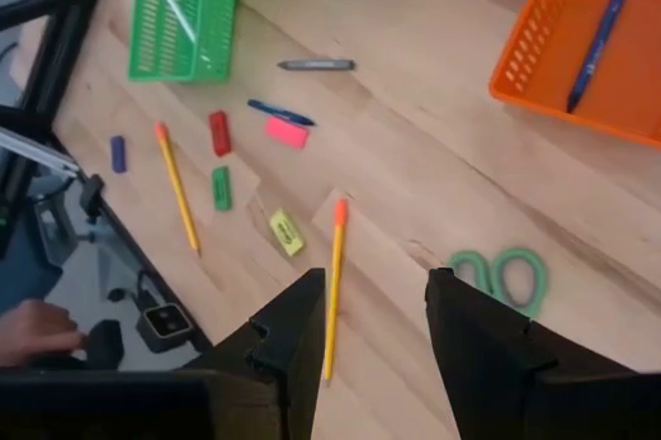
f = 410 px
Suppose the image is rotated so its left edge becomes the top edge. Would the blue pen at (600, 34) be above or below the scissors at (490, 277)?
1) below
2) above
1
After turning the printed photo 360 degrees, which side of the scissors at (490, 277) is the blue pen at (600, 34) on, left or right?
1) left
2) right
2
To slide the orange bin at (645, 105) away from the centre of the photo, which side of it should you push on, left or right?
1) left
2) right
1
